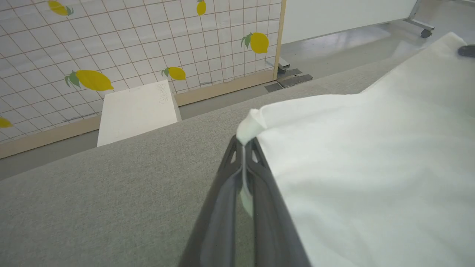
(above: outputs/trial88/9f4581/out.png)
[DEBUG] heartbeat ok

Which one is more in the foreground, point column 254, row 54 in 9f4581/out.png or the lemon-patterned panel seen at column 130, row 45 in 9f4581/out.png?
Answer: The lemon-patterned panel seen at column 130, row 45 in 9f4581/out.png.
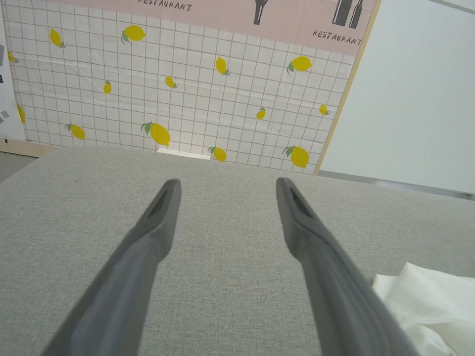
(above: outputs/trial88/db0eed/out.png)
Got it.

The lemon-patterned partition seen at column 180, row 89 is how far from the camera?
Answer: 0.892 meters.
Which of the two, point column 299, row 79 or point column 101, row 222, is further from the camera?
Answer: Point column 299, row 79.
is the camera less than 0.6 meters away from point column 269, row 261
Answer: Yes.
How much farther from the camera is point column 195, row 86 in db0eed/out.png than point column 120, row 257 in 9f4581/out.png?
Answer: 0.754 meters.
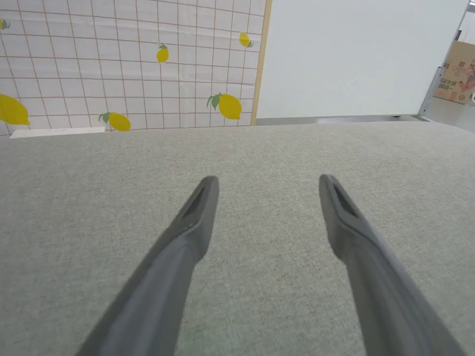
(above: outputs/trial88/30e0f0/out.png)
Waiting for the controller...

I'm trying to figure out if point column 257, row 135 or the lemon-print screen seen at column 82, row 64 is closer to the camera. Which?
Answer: Point column 257, row 135.
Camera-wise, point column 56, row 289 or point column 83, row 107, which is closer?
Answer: Point column 56, row 289.
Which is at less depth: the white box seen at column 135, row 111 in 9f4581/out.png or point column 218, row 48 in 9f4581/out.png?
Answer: The white box seen at column 135, row 111 in 9f4581/out.png.
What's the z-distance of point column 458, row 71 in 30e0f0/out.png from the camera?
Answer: 2.222 meters.
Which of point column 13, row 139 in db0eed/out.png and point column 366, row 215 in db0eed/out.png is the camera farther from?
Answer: Point column 13, row 139 in db0eed/out.png.
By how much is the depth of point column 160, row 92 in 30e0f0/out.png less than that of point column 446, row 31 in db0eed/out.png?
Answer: 0.211 meters.
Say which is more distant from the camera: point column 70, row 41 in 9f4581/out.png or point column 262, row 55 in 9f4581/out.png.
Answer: Point column 262, row 55 in 9f4581/out.png.
